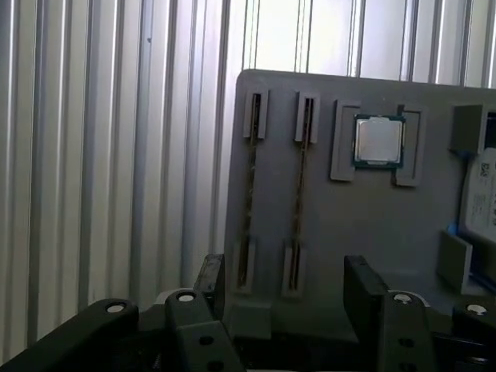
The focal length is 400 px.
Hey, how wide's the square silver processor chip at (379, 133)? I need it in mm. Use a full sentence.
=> From the image, the width of the square silver processor chip at (379, 133) is estimated at 33mm.
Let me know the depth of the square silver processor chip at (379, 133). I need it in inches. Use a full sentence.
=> From where the picture was taken, the square silver processor chip at (379, 133) is about 10.9in away.
